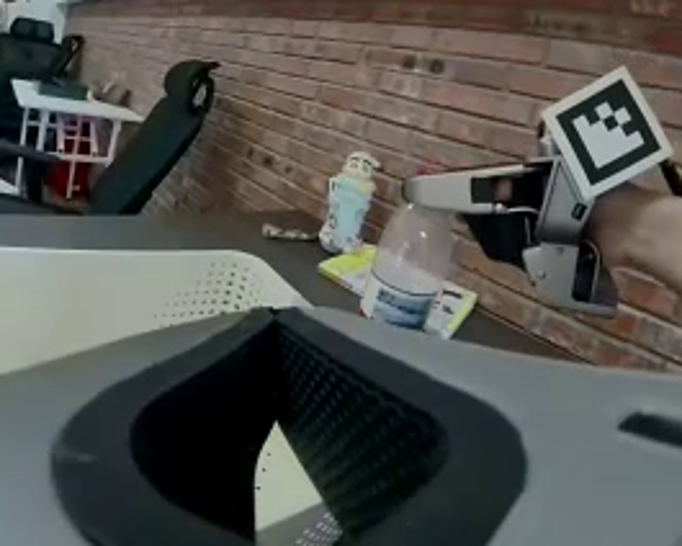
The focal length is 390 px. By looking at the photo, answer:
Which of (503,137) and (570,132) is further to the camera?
(503,137)

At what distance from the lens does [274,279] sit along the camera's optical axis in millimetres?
381

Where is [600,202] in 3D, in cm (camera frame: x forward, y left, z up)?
(25.6, -18.1, 3.6)

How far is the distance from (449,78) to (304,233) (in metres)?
0.47

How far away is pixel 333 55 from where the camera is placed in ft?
3.02

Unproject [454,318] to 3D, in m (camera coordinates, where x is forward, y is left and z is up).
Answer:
(0.734, -0.200, -0.084)

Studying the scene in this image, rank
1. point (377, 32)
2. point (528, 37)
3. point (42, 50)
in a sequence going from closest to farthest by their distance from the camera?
1. point (528, 37)
2. point (377, 32)
3. point (42, 50)

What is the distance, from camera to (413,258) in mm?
340

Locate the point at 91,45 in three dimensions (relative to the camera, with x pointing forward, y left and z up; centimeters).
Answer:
(224.2, 193.6, 164.7)

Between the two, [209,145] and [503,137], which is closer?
[503,137]

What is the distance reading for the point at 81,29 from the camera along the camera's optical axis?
8.073 ft

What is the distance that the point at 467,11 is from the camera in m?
0.69

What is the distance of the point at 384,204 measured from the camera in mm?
916

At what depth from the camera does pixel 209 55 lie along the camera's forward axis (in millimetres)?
1256

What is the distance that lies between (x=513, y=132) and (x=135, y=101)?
1.86 m

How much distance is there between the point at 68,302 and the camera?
30.9 centimetres

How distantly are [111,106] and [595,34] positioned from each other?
6.709ft

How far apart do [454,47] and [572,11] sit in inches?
9.83

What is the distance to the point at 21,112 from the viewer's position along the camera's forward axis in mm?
1932

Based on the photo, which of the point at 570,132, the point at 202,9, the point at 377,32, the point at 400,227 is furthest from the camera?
the point at 202,9

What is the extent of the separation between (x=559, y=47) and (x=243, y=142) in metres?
0.95

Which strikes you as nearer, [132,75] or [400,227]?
[400,227]

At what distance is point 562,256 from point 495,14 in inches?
25.28
